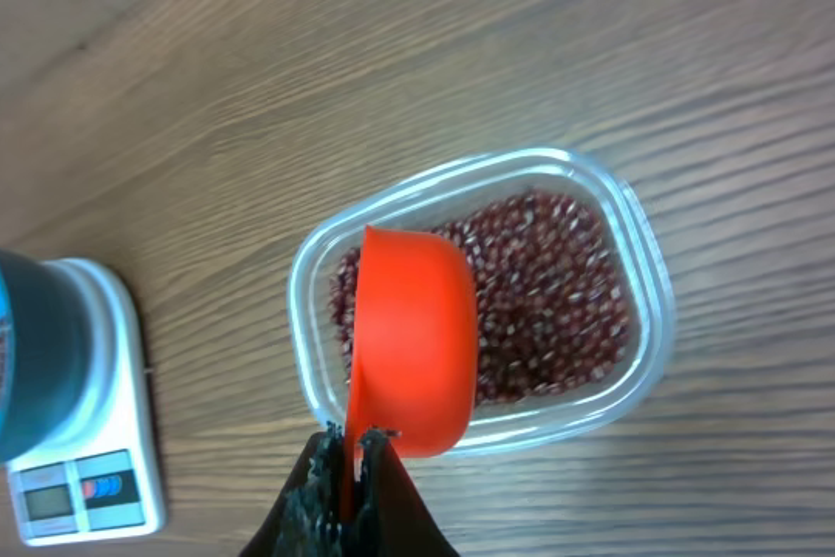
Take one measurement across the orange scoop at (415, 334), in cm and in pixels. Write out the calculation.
Physical size ≈ 5.4 cm
Opposite edges: (406, 455), (424, 234)
Size in the image = √((424 − 406)² + (455 − 234)²) = 222 px
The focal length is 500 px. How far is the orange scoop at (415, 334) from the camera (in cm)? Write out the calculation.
Depth = focal length × physical size / size in the image = 500 × 5.4 / 222 = 12.2 cm
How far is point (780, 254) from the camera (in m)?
0.22
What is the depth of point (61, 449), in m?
0.39
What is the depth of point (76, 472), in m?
0.39
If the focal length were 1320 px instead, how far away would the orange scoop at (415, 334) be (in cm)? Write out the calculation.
Depth = focal length × physical size / size in the image = 1320 × 5.4 / 222 = 32.1 cm
